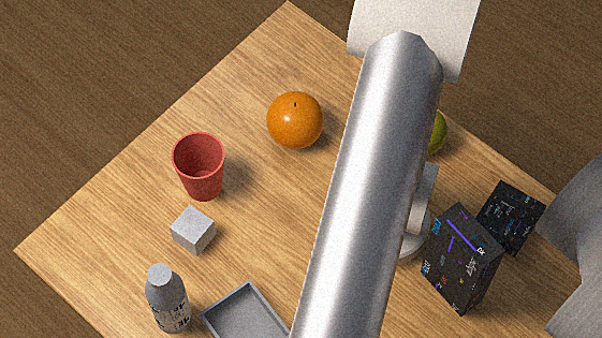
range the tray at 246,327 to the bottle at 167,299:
0.15 meters
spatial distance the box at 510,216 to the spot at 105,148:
1.38 meters
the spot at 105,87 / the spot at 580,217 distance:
1.83 meters
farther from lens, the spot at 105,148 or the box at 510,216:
the spot at 105,148
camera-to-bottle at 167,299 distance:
1.23 meters
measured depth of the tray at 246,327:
1.34 meters
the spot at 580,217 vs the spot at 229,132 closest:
the spot at 580,217
